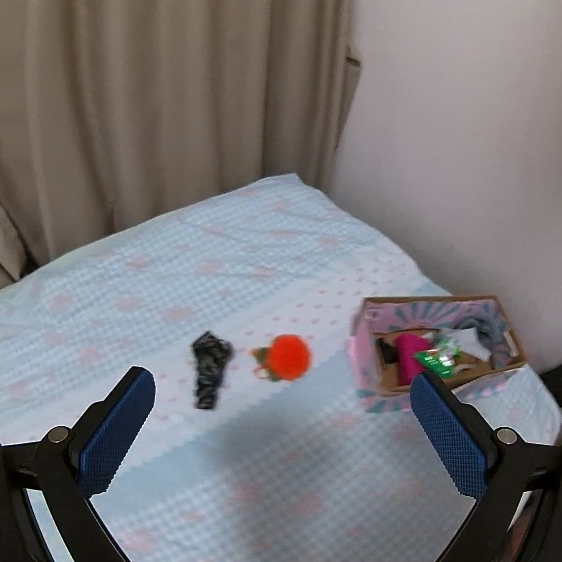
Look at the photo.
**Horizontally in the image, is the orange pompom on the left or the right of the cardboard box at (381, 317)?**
left

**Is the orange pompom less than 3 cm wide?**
no

